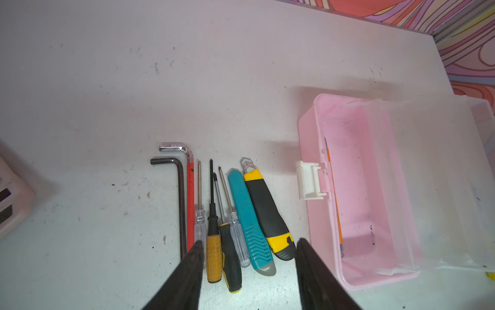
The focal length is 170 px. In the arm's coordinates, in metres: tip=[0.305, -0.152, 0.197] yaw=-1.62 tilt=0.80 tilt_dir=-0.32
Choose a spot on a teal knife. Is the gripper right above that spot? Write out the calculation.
Teal knife: pixel (246, 211)
Going straight down, the gripper lands at: (215, 224)
Offset right in the image ≈ 0.048 m
Offset up in the image ≈ 0.017 m
Image right, in the arm's axes = (cos(yaw), sin(yaw)) = (cos(-1.62), sin(-1.62)) = (-0.049, -0.999)
Image up, in the arm's axes = (-sin(yaw), cos(yaw)) = (0.999, -0.049)
Move = offset right × image right + offset up × image up = 0.048 × (-0.049, -0.999) + 0.017 × (0.999, -0.049) = (0.015, -0.049) m
New position = tip + move = (0.305, -0.152) + (0.015, -0.049) = (0.320, -0.201) m
Length of the move = √(0.015² + (-0.049)²) = 0.051 m
Lined up (within 0.02 m)? 0.051 ≥ 0.02, so no
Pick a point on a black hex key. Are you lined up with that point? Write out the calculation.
Black hex key: pixel (181, 204)
Going straight down, the gripper lands at: (215, 224)
Offset right in the image ≈ -0.051 m
Offset up in the image ≈ 0.029 m
Image right, in the arm's axes = (cos(yaw), sin(yaw)) = (cos(-1.62), sin(-1.62)) = (-0.049, -0.999)
Image up, in the arm's axes = (-sin(yaw), cos(yaw)) = (0.999, -0.049)
Move = offset right × image right + offset up × image up = -0.051 × (-0.049, -0.999) + 0.029 × (0.999, -0.049) = (0.031, 0.050) m
New position = tip + move = (0.305, -0.152) + (0.031, 0.050) = (0.336, -0.102) m
Length of the move = √(0.031² + 0.050²) = 0.059 m
Lined up (within 0.02 m)? 0.059 ≥ 0.02, so no
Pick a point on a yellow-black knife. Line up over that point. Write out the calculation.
Yellow-black knife: pixel (265, 209)
Going straight down, the gripper lands at: (215, 224)
Offset right in the image ≈ 0.078 m
Offset up in the image ≈ 0.021 m
Image right, in the arm's axes = (cos(yaw), sin(yaw)) = (cos(-1.62), sin(-1.62)) = (-0.049, -0.999)
Image up, in the arm's axes = (-sin(yaw), cos(yaw)) = (0.999, -0.049)
Move = offset right × image right + offset up × image up = 0.078 × (-0.049, -0.999) + 0.021 × (0.999, -0.049) = (0.017, -0.079) m
New position = tip + move = (0.305, -0.152) + (0.017, -0.079) = (0.322, -0.231) m
Length of the move = √(0.017² + (-0.079)²) = 0.081 m
Lined up already (within 0.02 m)? 0.081 ≥ 0.02, so no
